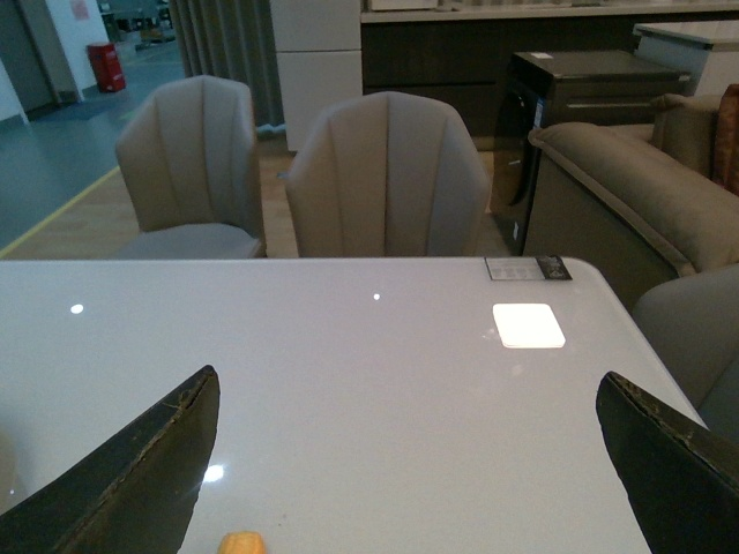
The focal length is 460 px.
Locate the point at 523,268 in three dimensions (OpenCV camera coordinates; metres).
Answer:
(0.280, -0.026, 0.838)

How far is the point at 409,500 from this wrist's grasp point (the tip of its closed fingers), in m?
0.398

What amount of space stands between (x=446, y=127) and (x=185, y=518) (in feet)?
3.267

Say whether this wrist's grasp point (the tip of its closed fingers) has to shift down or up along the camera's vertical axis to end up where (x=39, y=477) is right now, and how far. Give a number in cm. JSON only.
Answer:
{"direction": "down", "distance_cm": 17.7}

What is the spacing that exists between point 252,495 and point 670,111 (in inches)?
63.81

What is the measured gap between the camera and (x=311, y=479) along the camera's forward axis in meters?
0.467

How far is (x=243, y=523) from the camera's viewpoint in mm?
425

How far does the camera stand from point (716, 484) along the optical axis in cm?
6.9

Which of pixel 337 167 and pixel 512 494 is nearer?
pixel 512 494

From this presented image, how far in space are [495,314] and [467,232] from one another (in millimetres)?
272

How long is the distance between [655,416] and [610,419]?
14 millimetres

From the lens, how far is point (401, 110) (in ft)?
3.293

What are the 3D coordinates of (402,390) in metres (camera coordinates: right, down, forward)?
(0.040, 0.135, 0.573)

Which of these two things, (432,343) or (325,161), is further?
(325,161)

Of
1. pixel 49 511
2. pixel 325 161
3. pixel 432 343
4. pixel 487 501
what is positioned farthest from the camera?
pixel 325 161

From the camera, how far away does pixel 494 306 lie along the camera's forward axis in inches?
28.68

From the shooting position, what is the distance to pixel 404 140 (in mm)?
1006

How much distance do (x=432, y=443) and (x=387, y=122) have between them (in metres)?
0.732

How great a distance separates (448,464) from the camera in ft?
1.581

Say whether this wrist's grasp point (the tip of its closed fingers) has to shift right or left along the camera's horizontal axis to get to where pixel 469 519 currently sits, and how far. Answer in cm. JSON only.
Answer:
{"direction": "right", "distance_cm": 8.6}

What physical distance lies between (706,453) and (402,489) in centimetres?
42.5

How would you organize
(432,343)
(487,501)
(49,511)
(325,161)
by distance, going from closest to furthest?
(49,511)
(487,501)
(432,343)
(325,161)

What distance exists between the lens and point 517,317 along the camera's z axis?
2.293 feet

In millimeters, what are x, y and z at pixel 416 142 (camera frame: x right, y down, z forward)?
(101, -305, 1002)

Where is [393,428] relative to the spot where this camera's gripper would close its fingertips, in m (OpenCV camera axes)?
(0.019, 0.144, 0.423)

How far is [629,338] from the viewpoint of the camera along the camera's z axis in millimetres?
654

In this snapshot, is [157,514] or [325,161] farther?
[325,161]
